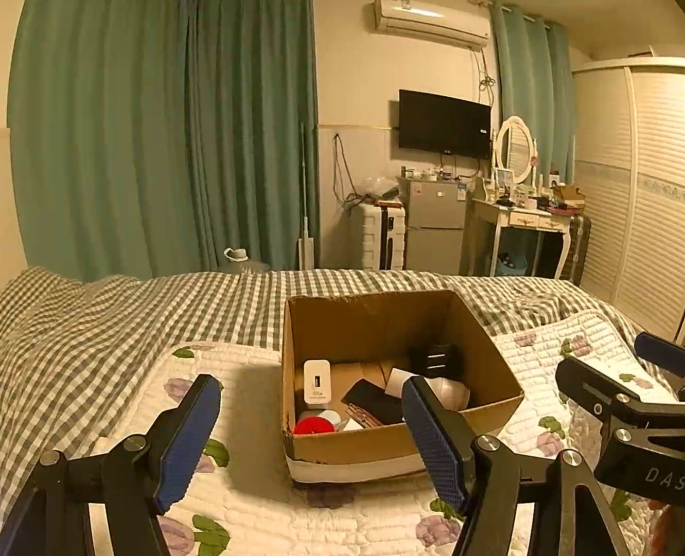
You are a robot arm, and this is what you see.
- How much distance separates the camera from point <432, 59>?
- 187 centimeters
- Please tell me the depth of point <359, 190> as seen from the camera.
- 215 centimeters
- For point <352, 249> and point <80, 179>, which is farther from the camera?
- point <352, 249>
